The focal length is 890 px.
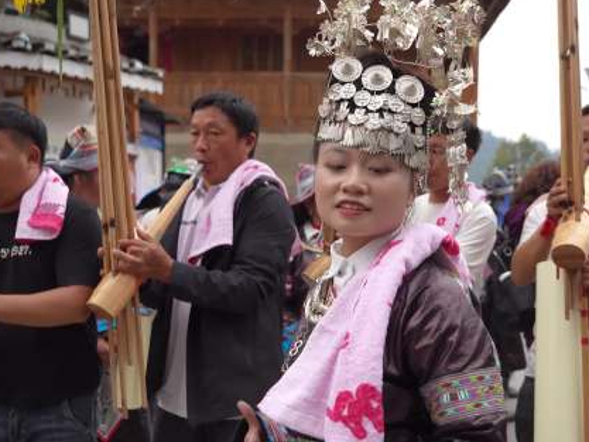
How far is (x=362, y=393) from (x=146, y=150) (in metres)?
13.4

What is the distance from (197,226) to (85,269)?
481 mm

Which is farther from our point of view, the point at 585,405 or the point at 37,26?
the point at 37,26

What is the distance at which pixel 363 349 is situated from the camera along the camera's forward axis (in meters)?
1.66

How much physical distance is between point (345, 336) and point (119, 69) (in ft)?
3.67

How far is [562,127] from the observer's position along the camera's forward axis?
2397 mm

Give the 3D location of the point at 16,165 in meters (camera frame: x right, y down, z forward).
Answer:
(-0.87, -0.17, 2.84)

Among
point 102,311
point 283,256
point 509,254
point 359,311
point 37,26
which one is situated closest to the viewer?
point 359,311

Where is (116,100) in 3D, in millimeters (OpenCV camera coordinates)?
(-477, -323, 2431)

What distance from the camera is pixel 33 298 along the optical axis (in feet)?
8.63

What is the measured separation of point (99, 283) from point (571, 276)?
1.37 m

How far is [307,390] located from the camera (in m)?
1.75

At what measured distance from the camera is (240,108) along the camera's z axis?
3243 mm

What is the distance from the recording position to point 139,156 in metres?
14.0

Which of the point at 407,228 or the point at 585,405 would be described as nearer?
the point at 407,228

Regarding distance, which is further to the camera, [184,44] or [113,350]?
[184,44]

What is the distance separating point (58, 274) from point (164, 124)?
14119mm

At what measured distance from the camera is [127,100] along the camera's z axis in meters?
12.9

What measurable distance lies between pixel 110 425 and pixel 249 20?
15820 mm

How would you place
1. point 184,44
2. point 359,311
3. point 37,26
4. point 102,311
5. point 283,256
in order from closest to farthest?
point 359,311, point 102,311, point 283,256, point 37,26, point 184,44

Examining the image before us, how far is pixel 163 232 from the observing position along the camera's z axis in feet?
10.1

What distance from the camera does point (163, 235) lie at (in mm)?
3203

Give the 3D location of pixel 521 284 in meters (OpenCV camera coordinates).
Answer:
(0.85, 0.24, 3.26)
